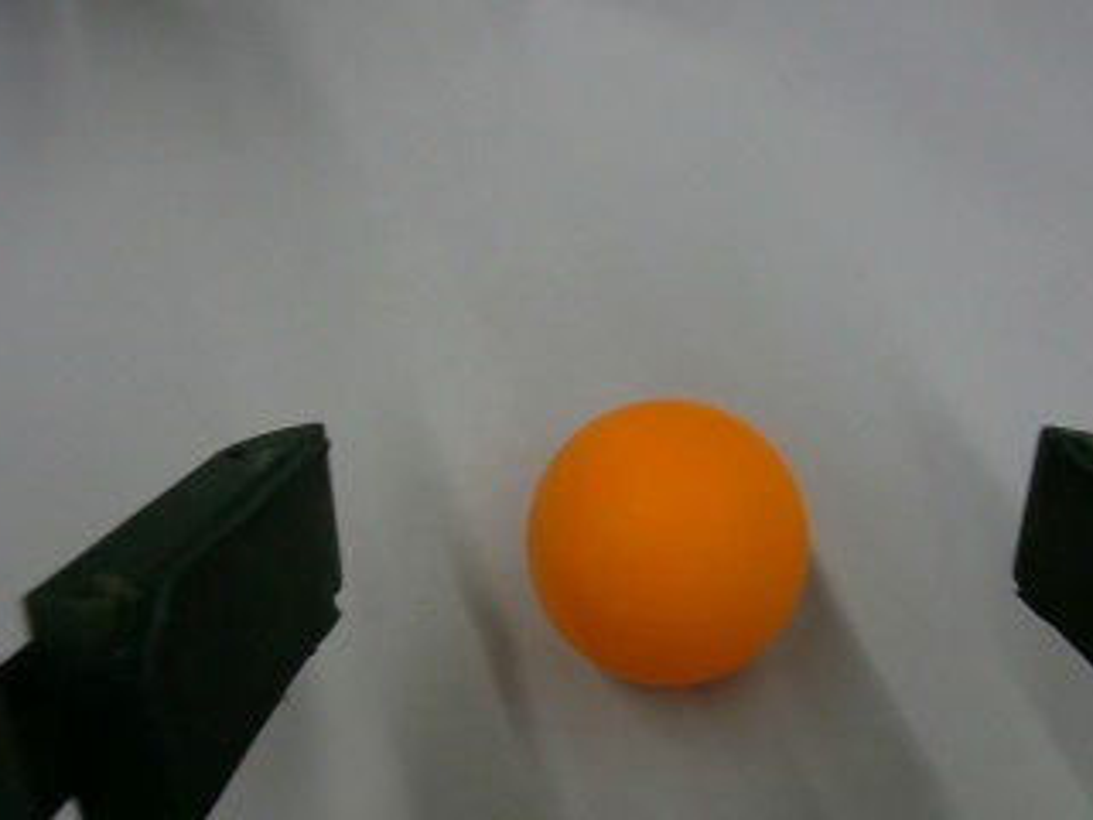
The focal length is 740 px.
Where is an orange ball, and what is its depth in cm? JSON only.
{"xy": [667, 510], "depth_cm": 9.1}
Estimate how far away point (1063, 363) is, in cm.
14.6
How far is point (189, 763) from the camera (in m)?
0.06
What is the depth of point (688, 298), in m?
0.15
